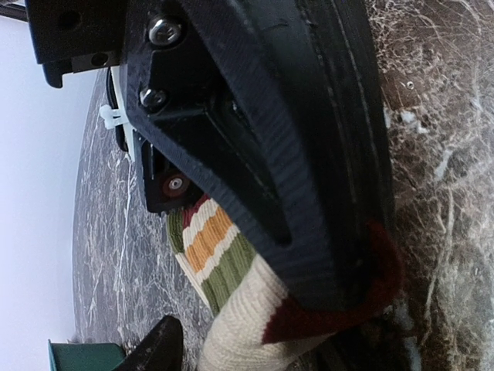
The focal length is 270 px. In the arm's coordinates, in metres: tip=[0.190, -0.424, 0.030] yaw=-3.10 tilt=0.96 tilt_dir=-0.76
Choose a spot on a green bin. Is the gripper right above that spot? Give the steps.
Green bin: at (67, 357)
Going straight down, the gripper lands at: (246, 326)
Gap right in the image ≈ -0.206 m
Gap up in the image ≈ -0.091 m
Image right, in the arm's axes = (cos(yaw), sin(yaw)) = (cos(-3.10), sin(-3.10)) = (-0.999, -0.042)
Image up, in the arm's axes = (-sin(yaw), cos(yaw)) = (0.042, -0.999)
Move = gap right × image right + gap up × image up = -0.206 × (-0.999, -0.042) + (-0.091) × (0.042, -0.999) = (0.202, 0.100) m
New position = tip + move = (0.190, -0.424) + (0.202, 0.100) = (0.392, -0.324) m
Length of the move = √(0.202² + 0.100²) = 0.225 m
Lined up (within 0.02 m)? 0.225 ≥ 0.02, so no
